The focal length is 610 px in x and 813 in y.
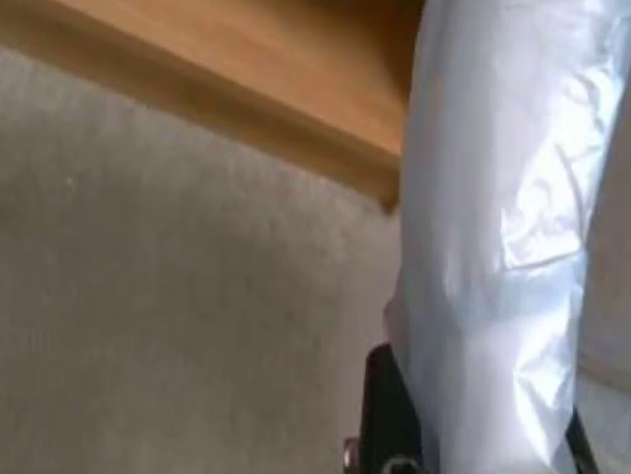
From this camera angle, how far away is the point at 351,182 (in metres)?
0.507

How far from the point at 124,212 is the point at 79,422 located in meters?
0.111

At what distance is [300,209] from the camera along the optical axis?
0.497 metres

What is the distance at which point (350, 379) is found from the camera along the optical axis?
47.0cm

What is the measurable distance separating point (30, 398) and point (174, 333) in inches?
3.52

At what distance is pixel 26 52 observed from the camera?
439 millimetres

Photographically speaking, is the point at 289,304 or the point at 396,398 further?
the point at 289,304

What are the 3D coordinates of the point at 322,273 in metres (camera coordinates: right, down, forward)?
(0.007, 0.022, 0.488)

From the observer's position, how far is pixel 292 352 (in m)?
0.455

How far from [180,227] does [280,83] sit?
4.10 inches

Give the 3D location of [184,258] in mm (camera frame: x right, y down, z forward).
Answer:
(-90, 12, 445)

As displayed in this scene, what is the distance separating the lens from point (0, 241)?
0.401 m

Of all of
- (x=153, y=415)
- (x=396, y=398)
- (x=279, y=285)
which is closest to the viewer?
(x=396, y=398)

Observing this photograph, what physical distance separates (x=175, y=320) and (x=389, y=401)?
32.3 centimetres

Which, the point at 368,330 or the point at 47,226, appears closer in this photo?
the point at 47,226

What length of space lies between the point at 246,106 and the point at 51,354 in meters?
0.180

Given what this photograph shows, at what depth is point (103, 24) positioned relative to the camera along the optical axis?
0.401 metres

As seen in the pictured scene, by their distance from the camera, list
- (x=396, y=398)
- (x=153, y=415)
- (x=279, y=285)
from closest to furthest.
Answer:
(x=396, y=398)
(x=153, y=415)
(x=279, y=285)

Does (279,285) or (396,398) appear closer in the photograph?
(396,398)

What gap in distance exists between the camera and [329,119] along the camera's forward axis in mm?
453

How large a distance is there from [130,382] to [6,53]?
0.181m

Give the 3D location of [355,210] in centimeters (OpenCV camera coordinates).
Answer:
(3.4, -1.7, 52.1)

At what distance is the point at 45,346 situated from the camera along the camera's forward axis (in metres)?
0.391
